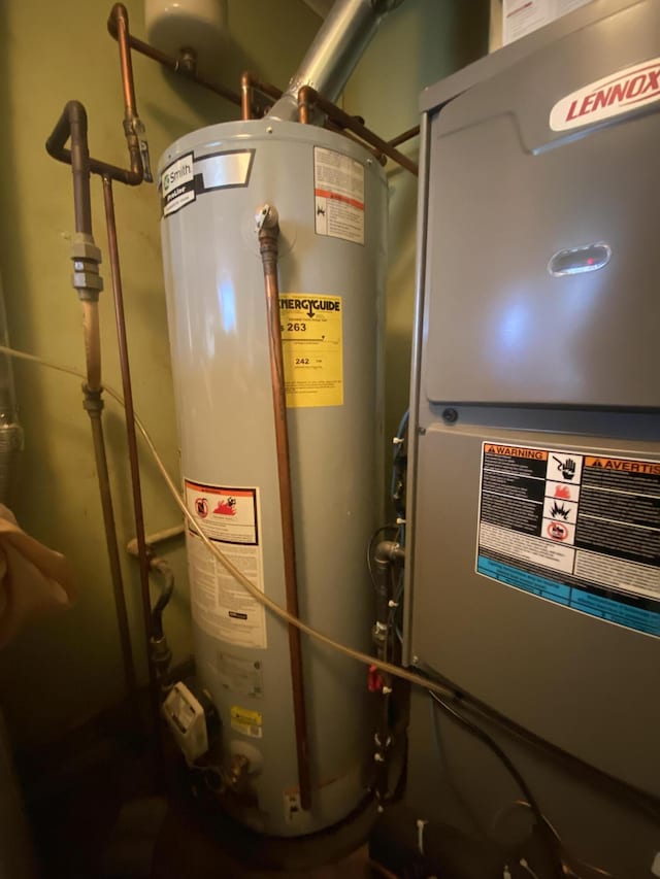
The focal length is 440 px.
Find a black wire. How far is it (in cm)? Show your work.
Pixel: (514, 774)
Opposite edges: (429, 689), (563, 875)
Apparent size = √((563 - 429)² + (875 - 689)²) = 229 px
Physical size ≈ 38.5 cm
Distance = focal length · physical size / apparent size = 440 · 38.5 / 229 = 74.0 cm
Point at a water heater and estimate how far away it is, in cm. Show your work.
Pixel: (246, 459)
Opposite edges: (267, 124), (293, 835)
Apparent size = √((293 - 267)² + (835 - 124)²) = 711 px
Physical size ≈ 143.9 cm
Distance = focal length · physical size / apparent size = 440 · 143.9 / 711 = 89.1 cm
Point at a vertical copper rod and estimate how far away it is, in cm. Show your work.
Pixel: (287, 494)
Opposite edges: (266, 205), (307, 807)
Apparent size = √((307 - 266)² + (807 - 205)²) = 603 px
Physical size ≈ 113.7 cm
Distance = focal length · physical size / apparent size = 440 · 113.7 / 603 = 83.0 cm
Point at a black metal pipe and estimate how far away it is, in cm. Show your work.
Pixel: (74, 159)
Opposite edges: (66, 104), (86, 234)
Apparent size = √((86 - 66)² + (234 - 104)²) = 132 px
Physical size ≈ 26.9 cm
Distance = focal length · physical size / apparent size = 440 · 26.9 / 132 = 89.7 cm
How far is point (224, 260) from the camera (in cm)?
81.8
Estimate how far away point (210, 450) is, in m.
0.892
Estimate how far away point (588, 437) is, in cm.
61.3
